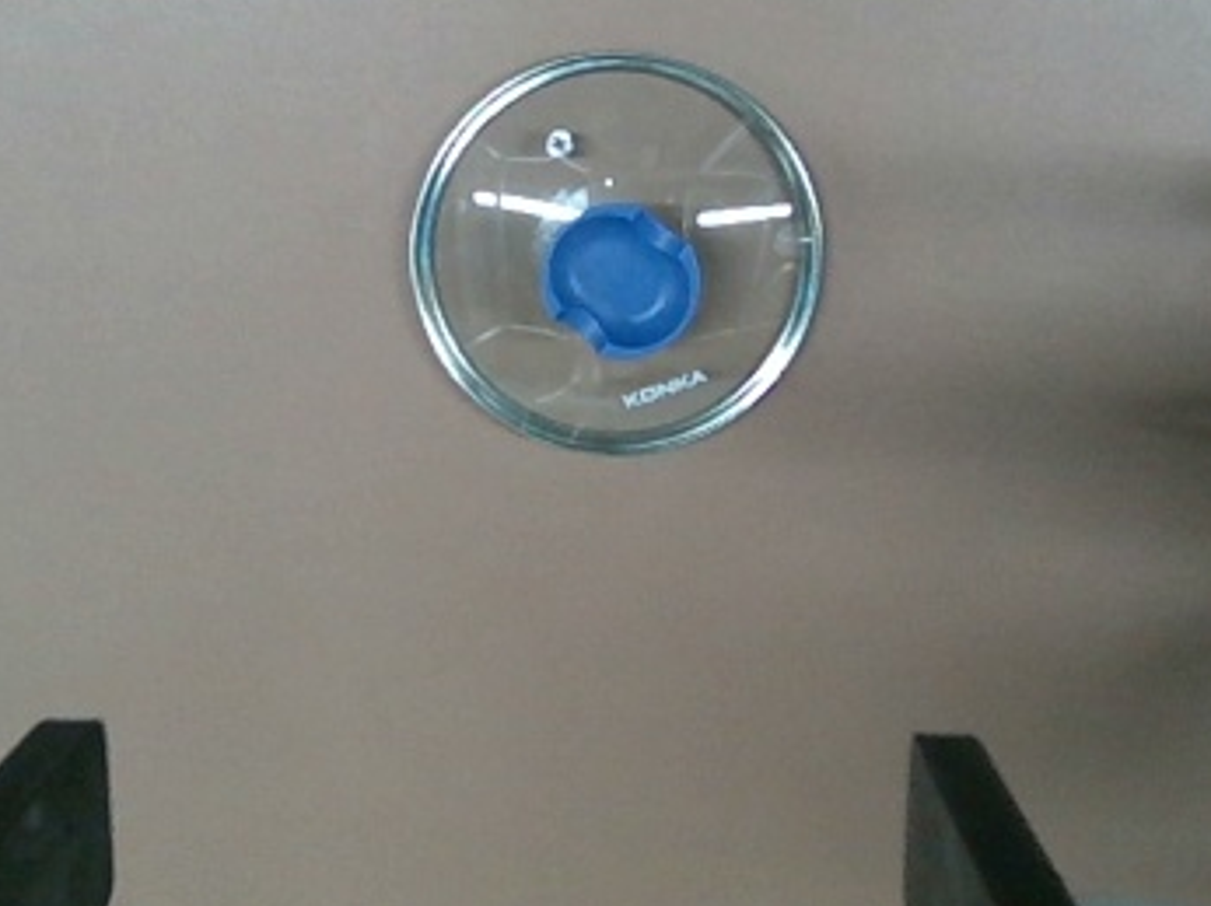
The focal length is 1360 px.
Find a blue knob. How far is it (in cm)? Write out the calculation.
Location: (621, 267)
Opposite edges: (560, 234), (686, 328)
Size in the image = sqrt((686 - 560)^2 + (328 - 234)^2) = 157 px
True size ≈ 6.1 cm
Distance from the camera = focal length * true size / size in the image = 1360 * 6.1 / 157 = 52.8 cm
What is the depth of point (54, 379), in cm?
58.6
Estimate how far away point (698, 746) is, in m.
0.625
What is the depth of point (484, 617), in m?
0.611
